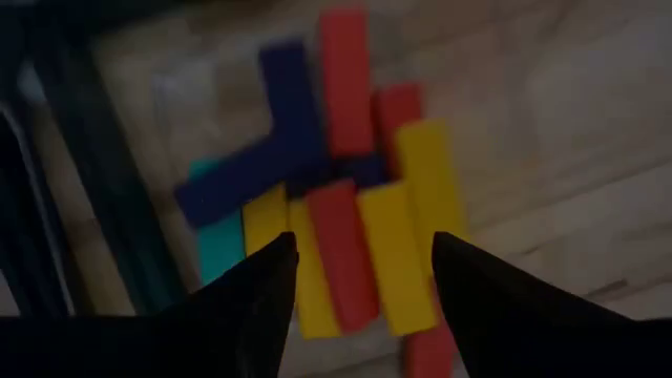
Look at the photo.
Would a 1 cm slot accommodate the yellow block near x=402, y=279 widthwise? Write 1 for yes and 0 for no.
0
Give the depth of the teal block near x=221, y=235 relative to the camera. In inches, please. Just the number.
7.1
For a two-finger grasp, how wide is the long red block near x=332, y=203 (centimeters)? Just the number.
2.3
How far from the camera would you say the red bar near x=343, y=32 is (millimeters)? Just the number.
177
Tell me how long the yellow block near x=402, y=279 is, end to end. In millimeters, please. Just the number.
75
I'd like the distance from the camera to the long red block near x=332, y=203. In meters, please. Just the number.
0.168
